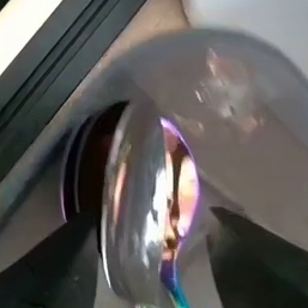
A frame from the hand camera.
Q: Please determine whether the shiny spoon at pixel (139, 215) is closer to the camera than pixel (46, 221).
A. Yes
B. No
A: A. Yes
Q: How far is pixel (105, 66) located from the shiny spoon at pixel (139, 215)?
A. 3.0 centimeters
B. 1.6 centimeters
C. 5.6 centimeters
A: C. 5.6 centimeters
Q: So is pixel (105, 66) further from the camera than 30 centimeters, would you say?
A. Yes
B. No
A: B. No
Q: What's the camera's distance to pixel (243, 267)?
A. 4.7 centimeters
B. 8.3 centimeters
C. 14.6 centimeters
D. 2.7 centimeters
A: B. 8.3 centimeters
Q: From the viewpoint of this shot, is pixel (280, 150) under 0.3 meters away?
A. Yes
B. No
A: A. Yes
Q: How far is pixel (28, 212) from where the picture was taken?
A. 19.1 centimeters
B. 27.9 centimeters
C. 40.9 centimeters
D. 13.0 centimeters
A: D. 13.0 centimeters
